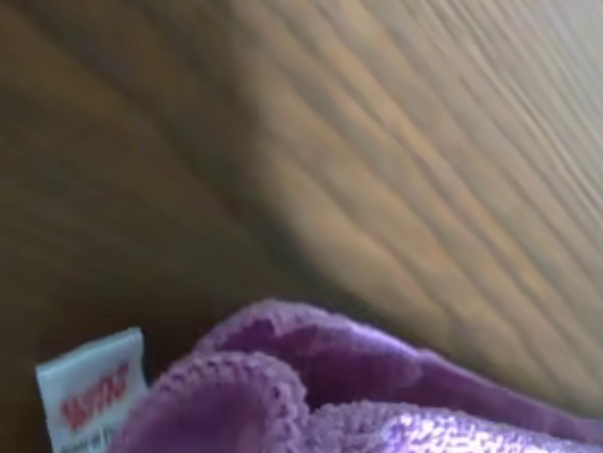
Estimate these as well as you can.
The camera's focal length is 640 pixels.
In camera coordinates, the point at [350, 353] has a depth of 14.6 centimeters.
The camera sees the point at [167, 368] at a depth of 12.5 centimeters.
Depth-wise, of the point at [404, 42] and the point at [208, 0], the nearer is the point at [208, 0].
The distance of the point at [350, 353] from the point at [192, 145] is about 5.9 centimeters.
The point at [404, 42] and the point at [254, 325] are 9.1 centimeters apart.
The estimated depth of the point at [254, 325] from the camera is 13.2 centimeters.
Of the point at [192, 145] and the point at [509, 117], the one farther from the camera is the point at [509, 117].
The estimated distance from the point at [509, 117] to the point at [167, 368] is 14.7 centimeters.
